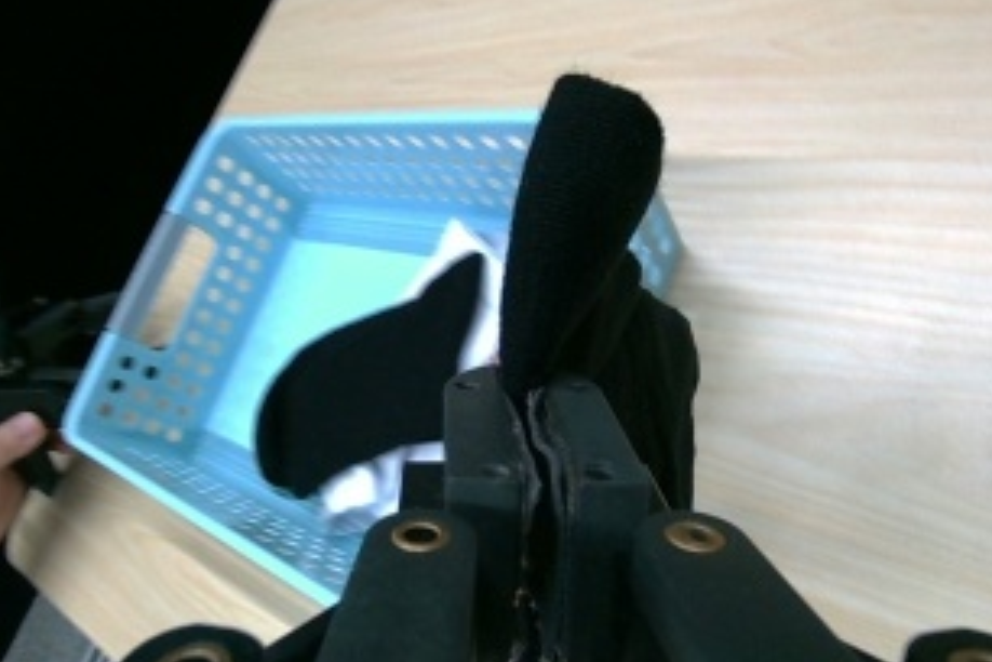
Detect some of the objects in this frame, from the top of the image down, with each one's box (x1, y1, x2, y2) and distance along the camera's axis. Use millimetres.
1. light blue plastic basket: [65, 110, 684, 604], 465 mm
2. white cloth: [318, 221, 506, 529], 340 mm

